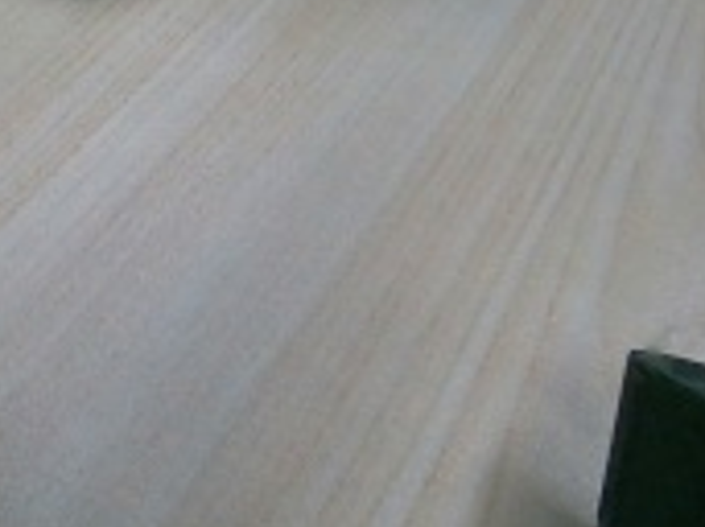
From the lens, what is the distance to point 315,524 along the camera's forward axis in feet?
0.338

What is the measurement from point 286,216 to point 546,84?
4.8cm

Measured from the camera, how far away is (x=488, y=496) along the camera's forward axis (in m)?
0.109

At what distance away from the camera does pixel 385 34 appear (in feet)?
0.489

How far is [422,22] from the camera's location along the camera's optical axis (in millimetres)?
152

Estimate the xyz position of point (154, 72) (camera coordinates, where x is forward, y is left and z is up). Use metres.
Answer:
(0.137, 0.031, 0.029)

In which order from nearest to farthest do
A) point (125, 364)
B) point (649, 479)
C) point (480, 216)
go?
point (649, 479)
point (125, 364)
point (480, 216)

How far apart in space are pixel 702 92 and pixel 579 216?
0.034 metres

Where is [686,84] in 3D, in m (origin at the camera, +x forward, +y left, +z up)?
(0.153, -0.050, 0.027)

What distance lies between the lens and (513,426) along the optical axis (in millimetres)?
115

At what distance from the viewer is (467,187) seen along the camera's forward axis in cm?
13.4

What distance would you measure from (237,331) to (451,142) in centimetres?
4.6

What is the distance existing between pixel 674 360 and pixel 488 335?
1.29 inches

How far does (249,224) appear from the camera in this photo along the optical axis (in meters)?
0.125

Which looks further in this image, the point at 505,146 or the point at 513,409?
the point at 505,146

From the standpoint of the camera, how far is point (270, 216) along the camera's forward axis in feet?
0.413

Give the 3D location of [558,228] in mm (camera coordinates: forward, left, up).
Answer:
(133, -28, 4)

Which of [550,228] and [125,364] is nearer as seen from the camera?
[125,364]

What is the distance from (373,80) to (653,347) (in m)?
0.056

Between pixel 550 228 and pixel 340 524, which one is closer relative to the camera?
pixel 340 524

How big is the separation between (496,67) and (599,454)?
0.064m

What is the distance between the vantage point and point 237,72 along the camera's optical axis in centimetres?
14.0

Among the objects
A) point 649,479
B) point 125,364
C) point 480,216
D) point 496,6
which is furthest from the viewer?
point 496,6
